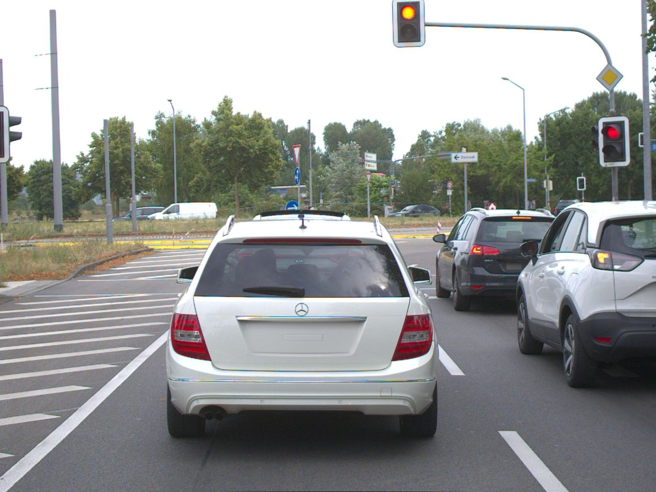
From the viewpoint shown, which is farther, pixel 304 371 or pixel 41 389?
pixel 41 389

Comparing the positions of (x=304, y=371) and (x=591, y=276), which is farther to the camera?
(x=591, y=276)

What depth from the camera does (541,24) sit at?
28043mm

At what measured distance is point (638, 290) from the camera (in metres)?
11.3

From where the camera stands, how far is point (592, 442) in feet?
30.3

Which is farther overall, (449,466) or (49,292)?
(49,292)

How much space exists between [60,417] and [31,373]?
9.00 ft

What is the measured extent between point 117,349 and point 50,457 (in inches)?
244

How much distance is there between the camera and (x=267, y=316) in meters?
8.31

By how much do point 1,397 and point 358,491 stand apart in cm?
457

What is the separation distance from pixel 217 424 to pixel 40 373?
4811 mm

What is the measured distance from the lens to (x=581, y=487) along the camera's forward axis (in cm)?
783

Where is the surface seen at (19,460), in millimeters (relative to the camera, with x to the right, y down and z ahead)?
(-1880, 1295, 8564)

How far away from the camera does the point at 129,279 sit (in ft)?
89.1

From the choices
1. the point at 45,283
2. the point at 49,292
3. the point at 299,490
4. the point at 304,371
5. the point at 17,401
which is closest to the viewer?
the point at 299,490

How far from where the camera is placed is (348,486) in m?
7.81

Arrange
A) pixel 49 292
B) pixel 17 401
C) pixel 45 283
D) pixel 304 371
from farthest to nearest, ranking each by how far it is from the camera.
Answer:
1. pixel 45 283
2. pixel 49 292
3. pixel 17 401
4. pixel 304 371

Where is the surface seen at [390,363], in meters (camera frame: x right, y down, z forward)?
(0.37, 0.70, 8.36)

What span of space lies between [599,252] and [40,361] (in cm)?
562

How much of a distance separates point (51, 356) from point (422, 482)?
6953mm

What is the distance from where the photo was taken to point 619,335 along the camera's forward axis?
11310 millimetres

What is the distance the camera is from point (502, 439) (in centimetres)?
946

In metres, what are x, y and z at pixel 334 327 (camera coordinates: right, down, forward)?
(0.04, 0.48, 8.29)
